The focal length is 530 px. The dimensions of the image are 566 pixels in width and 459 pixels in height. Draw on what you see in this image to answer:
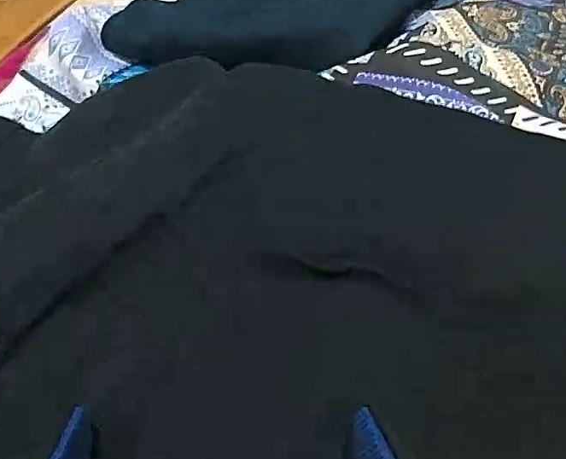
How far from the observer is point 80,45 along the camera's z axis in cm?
39.7

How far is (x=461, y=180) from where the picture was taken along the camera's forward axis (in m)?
0.152

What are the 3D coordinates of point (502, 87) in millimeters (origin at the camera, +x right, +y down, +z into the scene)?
(120, -79, 260)

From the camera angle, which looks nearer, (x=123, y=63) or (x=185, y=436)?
(x=185, y=436)

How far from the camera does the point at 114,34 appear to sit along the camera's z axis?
1.341 feet

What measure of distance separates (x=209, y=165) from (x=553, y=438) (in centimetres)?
12.9

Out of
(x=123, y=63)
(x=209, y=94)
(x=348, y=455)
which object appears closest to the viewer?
(x=348, y=455)

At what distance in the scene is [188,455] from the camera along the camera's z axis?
0.110 metres

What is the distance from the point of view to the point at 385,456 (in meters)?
0.088

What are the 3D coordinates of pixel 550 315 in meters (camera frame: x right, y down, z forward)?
(0.070, 0.020, 0.122)

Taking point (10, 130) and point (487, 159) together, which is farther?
point (10, 130)

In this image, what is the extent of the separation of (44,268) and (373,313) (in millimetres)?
96

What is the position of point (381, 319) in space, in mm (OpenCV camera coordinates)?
(25, 22, 130)

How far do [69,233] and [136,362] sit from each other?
4.8cm

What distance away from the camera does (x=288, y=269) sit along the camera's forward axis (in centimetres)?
14.4

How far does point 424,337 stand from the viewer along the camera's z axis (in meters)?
0.125

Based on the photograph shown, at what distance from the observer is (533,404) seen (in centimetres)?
10.9

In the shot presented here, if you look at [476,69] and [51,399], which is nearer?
[51,399]

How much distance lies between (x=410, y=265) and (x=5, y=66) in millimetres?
415

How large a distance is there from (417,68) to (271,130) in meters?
0.121

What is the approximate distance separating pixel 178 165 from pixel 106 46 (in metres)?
0.303

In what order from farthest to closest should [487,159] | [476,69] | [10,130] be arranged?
[10,130], [476,69], [487,159]

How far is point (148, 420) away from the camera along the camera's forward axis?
0.383 feet
